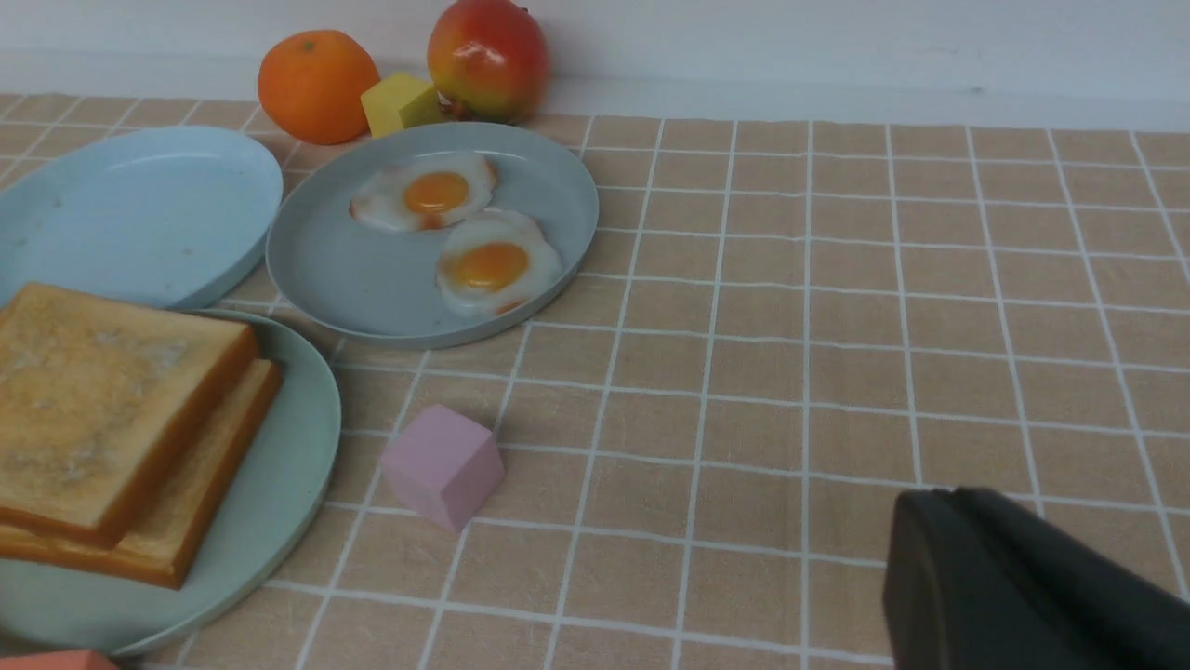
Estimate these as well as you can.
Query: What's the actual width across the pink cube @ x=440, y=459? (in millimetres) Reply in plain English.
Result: To grasp the pink cube @ x=440, y=459, the gripper must open about 46 millimetres.
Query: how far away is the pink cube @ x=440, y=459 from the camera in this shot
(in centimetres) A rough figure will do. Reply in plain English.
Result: Relative to the camera, the pink cube @ x=440, y=459 sits at a depth of 35 centimetres.
